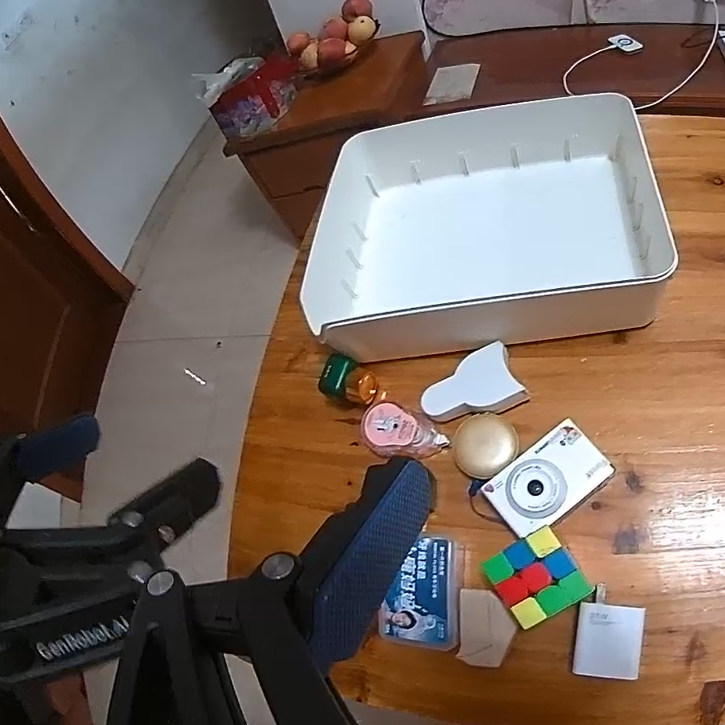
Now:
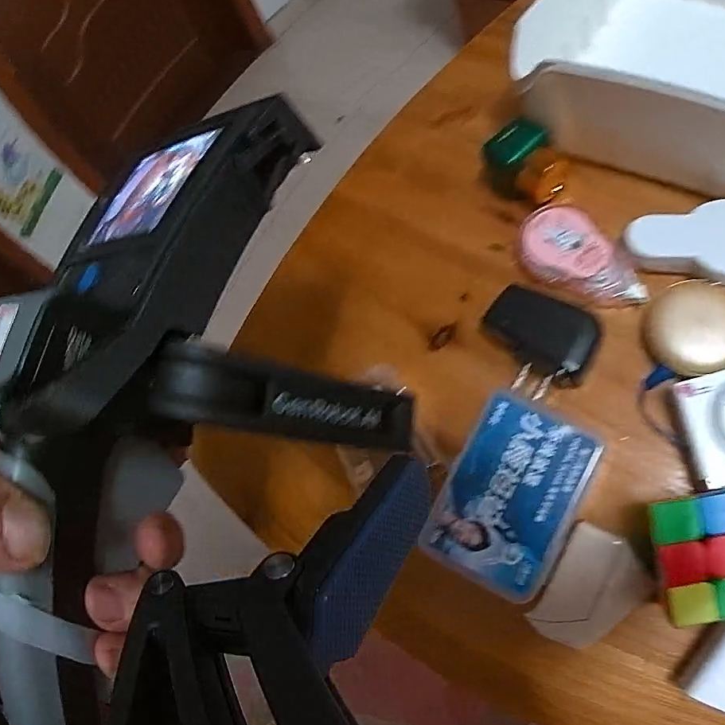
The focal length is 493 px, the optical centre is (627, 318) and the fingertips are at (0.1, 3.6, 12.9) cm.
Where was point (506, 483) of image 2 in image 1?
[409, 582]
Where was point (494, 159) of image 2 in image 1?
[327, 390]
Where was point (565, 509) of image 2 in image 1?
[446, 585]
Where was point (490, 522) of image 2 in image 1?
[411, 608]
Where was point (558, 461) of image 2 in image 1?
[431, 560]
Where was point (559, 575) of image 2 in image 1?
[462, 624]
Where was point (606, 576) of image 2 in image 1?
[488, 615]
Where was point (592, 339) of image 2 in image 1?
[428, 479]
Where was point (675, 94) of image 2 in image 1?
[413, 311]
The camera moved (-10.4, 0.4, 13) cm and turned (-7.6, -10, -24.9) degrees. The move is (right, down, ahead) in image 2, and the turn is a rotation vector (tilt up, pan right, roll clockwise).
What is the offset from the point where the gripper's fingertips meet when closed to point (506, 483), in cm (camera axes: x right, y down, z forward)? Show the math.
In image 1: (409, 582)
Lens distortion: too large to triangulate
Depth: about 20.3 cm
Right of the camera: about -5.3 cm
Down from the camera: about 7.2 cm
Offset = (right, down, depth) - fingertips = (-5.3, 7.2, 20.3) - (0.1, 3.6, 12.9) = (-5.4, 3.6, 7.4) cm
Between the fingers? no
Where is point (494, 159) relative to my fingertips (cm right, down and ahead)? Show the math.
In image 1: (327, 390)
Lens distortion: large, but it mostly cancels out here
Corrected for the turn = (327, 390) rotated by (7.6, 10, 24.9) degrees = (442, 218)
Parallax in y = 218 - 159 = 59 px
Pixels from centre = 218 - 318 = -100 px
Depth = (focal length * move down - pixels from centre * move ahead) / parallax = (493 * 0.4 - (-100) * 13) / 59 = (197.2 - (-1300)) / 59 = 1497.2 / 59 = 25.4 cm
Right of the camera: about -7.3 cm
Down from the camera: about -8.7 cm
Offset = (right, down, depth) - fingertips = (-7.3, -8.7, 25.4) - (0.1, 3.6, 12.9) = (-7.4, -12.3, 12.5) cm
Between the fingers? no
